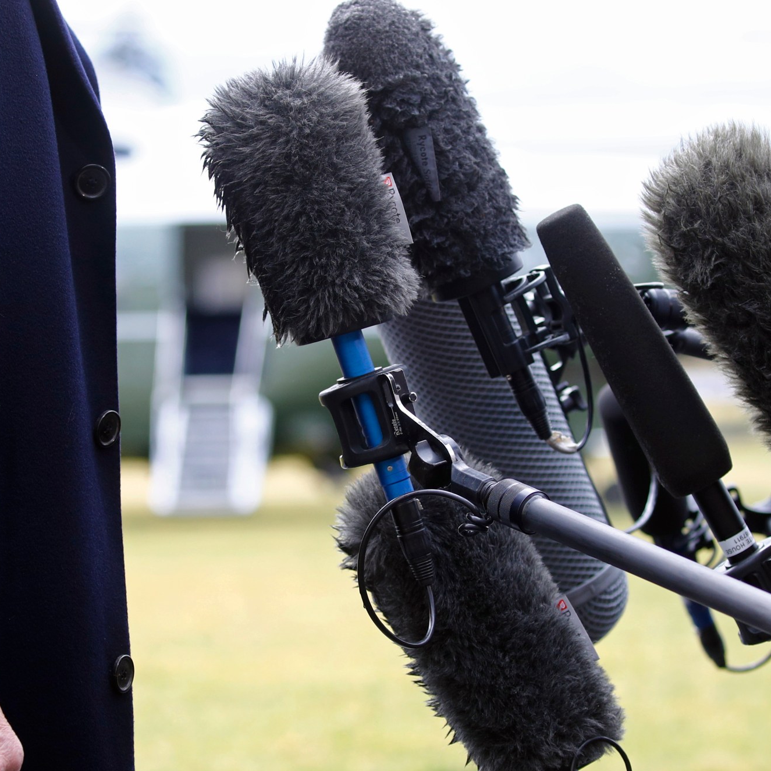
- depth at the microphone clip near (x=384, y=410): 0.898 m.
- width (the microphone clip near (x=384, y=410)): 0.058 m.
